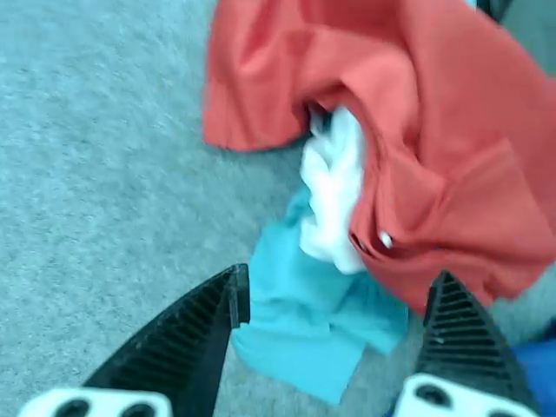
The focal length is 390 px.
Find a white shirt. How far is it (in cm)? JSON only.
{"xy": [334, 192], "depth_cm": 21.6}
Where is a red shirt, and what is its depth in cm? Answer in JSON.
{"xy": [417, 130], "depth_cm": 21.8}
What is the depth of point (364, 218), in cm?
20.0
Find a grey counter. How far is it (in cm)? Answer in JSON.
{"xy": [96, 174], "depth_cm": 27.1}
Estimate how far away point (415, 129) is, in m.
0.217
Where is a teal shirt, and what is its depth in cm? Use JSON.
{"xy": [321, 330], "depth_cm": 26.6}
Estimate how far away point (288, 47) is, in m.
0.265
